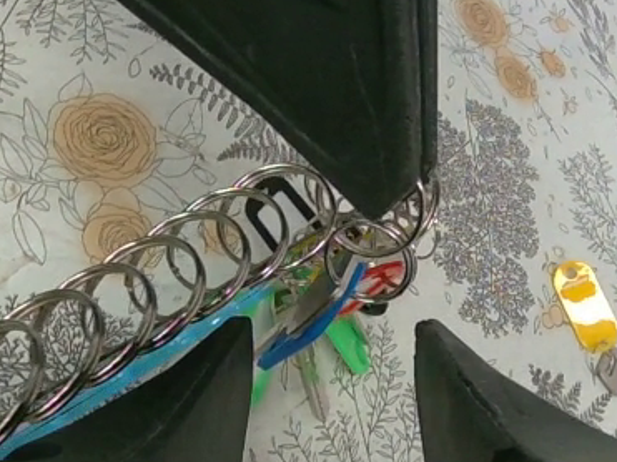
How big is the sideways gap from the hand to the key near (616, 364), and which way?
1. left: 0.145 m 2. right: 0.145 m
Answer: 2
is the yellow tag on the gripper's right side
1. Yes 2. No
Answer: 1
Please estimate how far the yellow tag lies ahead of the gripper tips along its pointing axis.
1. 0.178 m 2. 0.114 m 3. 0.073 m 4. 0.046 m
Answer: 2
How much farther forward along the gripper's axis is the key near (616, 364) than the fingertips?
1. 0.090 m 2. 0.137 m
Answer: 1
